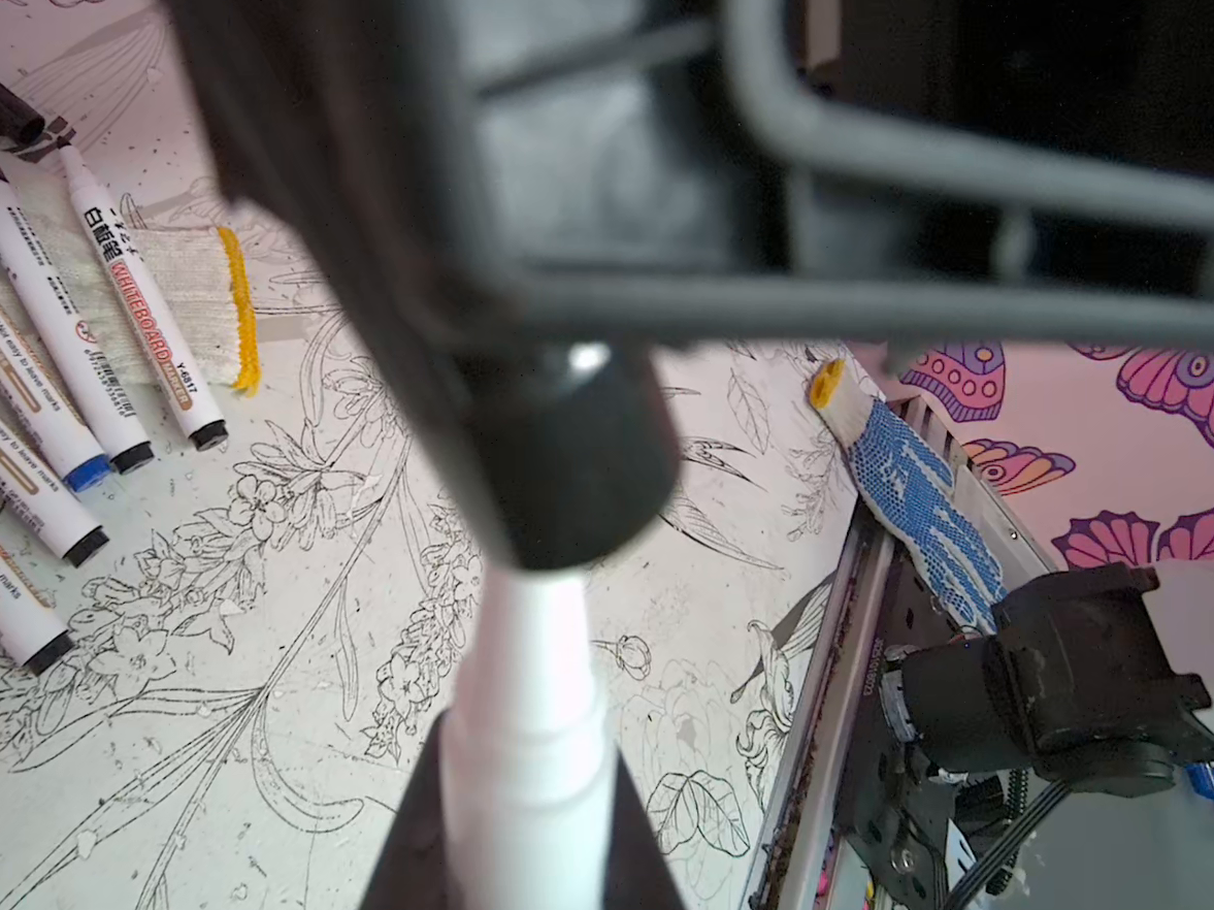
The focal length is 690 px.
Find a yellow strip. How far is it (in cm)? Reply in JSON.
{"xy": [237, 262], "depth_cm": 29.2}
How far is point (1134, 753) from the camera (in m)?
0.315
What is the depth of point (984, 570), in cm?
54.2
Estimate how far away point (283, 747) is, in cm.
23.5
